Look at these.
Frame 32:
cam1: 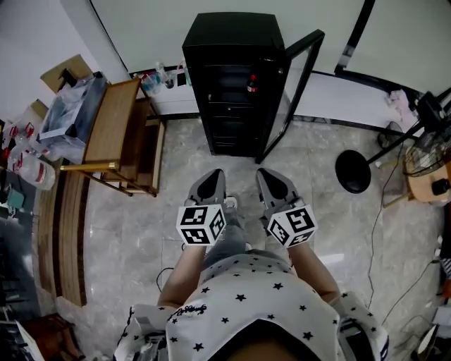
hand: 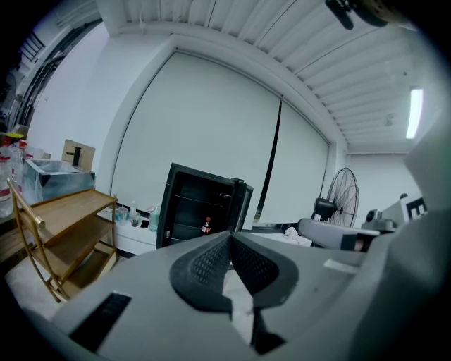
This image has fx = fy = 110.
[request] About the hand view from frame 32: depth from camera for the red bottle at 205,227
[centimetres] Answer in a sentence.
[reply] Looking through the camera, the red bottle at 205,227 is about 67.6 cm away.
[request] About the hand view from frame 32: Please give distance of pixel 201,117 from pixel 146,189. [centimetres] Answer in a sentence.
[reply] A straight line from pixel 201,117 to pixel 146,189 would be 97.5 cm long.
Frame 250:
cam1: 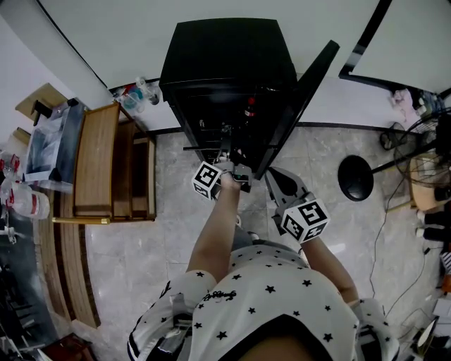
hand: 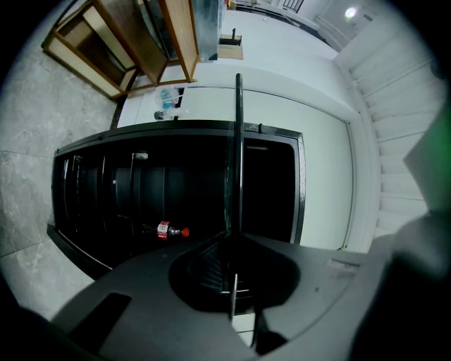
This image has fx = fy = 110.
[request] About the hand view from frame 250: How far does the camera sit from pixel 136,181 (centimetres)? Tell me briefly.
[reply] The photo places pixel 136,181 at a depth of 44.7 cm.
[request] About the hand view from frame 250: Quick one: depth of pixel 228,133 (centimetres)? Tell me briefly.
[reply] The distance from the camera to pixel 228,133 is 19.9 cm.
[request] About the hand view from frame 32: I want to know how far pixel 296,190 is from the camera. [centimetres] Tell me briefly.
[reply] The camera is separated from pixel 296,190 by 158.2 cm.
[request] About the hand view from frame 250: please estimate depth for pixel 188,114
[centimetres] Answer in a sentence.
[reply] The estimated depth of pixel 188,114 from the camera is 76.1 cm.
